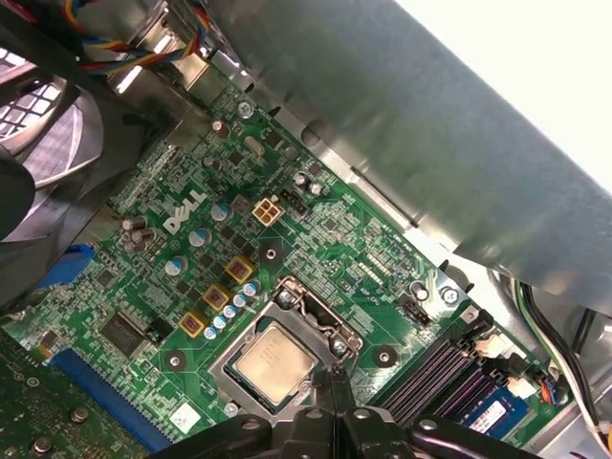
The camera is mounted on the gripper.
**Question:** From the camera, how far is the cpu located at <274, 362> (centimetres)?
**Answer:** 18.4 centimetres

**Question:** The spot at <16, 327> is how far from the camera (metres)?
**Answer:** 0.198 metres

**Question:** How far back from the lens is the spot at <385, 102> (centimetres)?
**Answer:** 7.1 centimetres

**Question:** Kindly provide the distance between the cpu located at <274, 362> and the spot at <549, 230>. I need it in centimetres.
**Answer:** 14.8 centimetres

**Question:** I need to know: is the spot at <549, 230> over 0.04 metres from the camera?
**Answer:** yes

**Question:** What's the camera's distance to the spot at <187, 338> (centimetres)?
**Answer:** 19.3 centimetres

